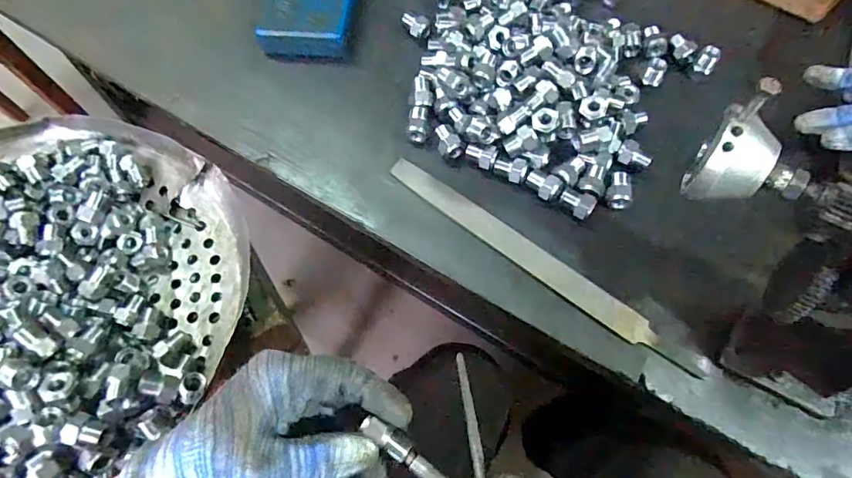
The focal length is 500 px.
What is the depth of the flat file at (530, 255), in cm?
41.8
